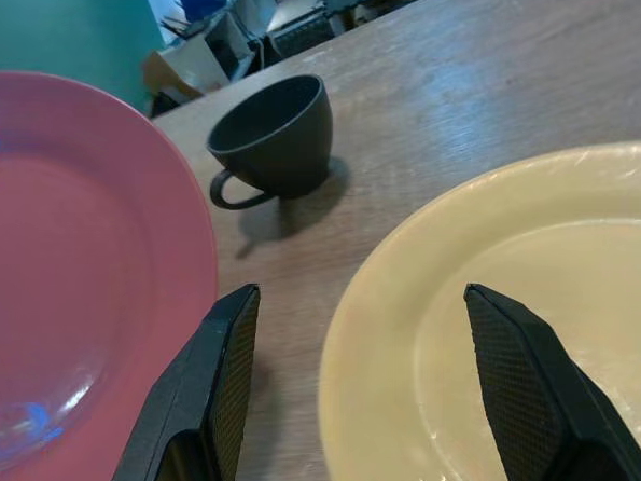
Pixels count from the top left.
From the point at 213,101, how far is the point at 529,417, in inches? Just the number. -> 22.6
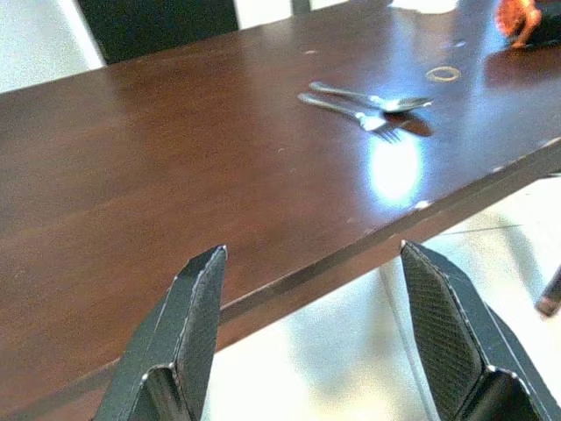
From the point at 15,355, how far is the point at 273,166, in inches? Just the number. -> 9.7
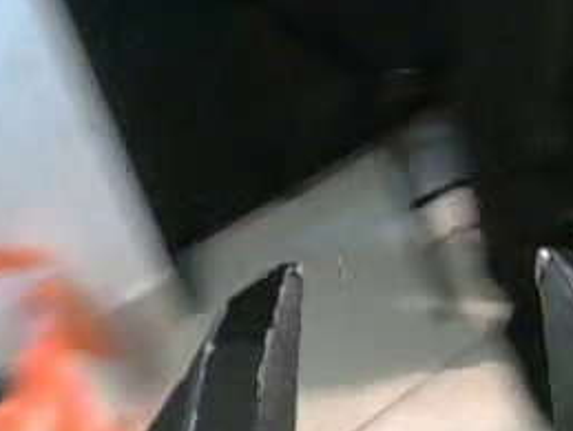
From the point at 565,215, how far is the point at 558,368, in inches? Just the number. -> 35.7
